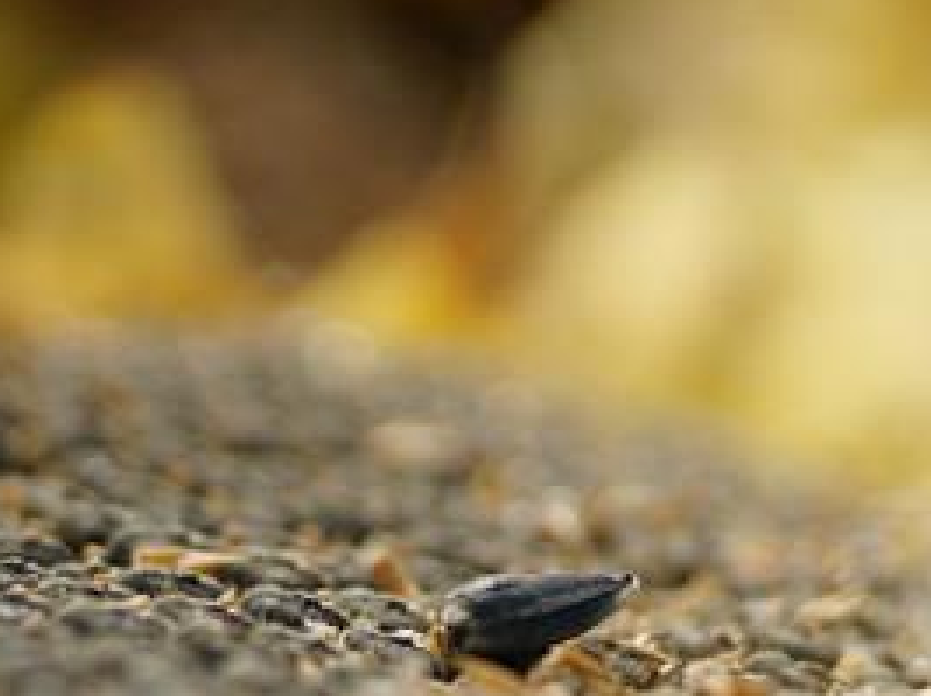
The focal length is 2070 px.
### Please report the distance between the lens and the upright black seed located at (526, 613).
4.1in

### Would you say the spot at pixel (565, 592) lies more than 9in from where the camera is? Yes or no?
No

